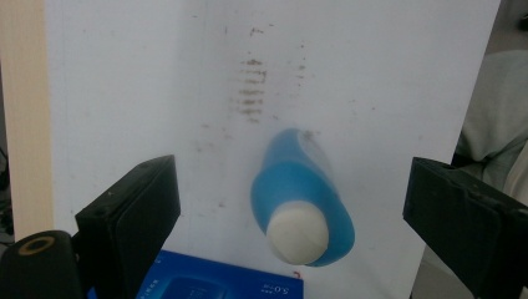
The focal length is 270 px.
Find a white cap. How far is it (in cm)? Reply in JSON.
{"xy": [298, 228], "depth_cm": 13.5}
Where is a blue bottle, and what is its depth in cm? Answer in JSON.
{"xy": [299, 211], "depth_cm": 14.1}
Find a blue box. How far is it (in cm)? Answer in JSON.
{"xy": [183, 277], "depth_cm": 32.7}
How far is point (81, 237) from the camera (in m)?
0.06
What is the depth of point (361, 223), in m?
0.33
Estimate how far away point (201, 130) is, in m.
0.33
